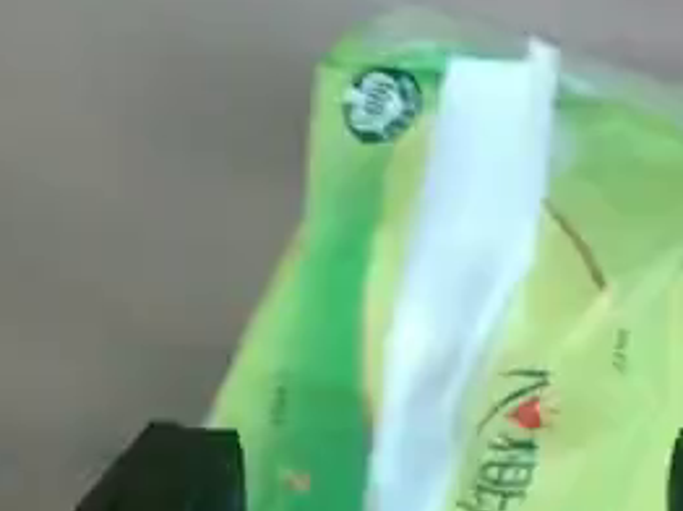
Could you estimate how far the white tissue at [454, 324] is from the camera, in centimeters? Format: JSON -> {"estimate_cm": 18.3}
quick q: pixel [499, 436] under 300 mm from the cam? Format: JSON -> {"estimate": true}
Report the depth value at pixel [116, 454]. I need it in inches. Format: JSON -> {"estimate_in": 11.1}
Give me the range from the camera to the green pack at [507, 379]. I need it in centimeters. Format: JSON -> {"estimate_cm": 18.6}
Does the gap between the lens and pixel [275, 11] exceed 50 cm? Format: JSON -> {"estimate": false}
